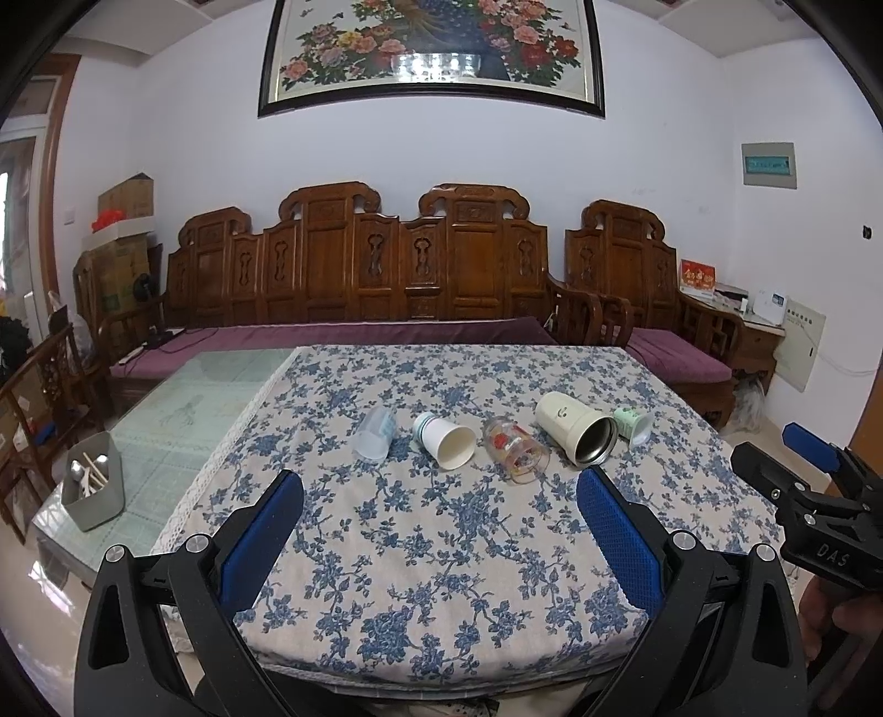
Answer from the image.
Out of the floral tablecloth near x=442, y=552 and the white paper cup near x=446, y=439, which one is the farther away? white paper cup
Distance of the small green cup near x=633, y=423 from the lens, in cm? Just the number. 51.1
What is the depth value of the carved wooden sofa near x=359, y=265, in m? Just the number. 1.516
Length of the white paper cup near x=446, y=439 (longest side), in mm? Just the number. 98
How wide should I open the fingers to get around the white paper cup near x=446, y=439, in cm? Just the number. 6.1
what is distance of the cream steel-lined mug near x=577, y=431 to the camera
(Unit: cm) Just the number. 46.2
